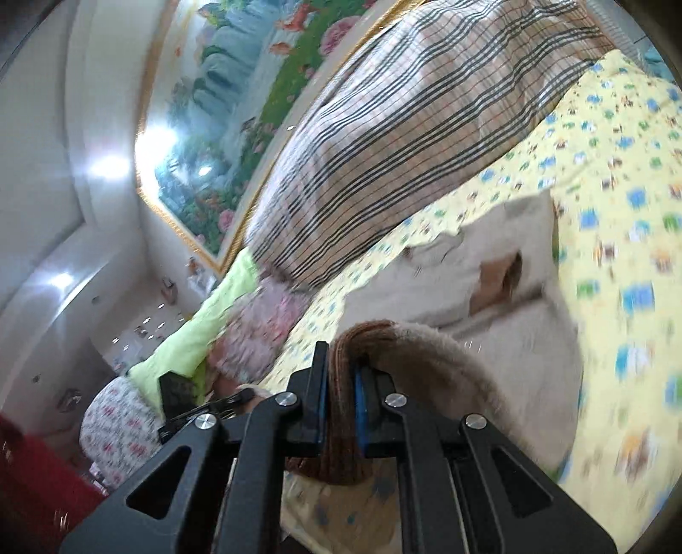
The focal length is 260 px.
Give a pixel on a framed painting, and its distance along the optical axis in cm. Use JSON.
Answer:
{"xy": [239, 98], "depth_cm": 77.6}

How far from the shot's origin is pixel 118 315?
2.24 m

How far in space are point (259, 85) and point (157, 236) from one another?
171.4cm

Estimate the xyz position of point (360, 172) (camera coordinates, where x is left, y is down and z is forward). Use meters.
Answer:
(-0.051, -0.263, 0.591)

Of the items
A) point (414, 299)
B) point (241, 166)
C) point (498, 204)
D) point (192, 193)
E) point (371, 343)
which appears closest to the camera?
point (371, 343)

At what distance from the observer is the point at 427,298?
397 millimetres

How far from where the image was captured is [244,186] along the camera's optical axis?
107.2 centimetres

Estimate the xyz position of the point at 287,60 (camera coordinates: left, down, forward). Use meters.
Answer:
(0.170, -0.732, 0.623)

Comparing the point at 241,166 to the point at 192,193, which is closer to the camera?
the point at 241,166

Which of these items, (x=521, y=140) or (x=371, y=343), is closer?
(x=371, y=343)

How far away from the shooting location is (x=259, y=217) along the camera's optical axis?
2.899 feet

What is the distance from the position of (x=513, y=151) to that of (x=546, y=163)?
0.404 ft

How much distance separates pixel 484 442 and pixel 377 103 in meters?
0.62

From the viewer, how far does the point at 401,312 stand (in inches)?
16.95

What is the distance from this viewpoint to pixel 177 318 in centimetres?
263.7

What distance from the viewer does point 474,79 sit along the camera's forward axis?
35.8 cm

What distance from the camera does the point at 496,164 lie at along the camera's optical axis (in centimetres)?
42.9

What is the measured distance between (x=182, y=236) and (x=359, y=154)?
1495 millimetres
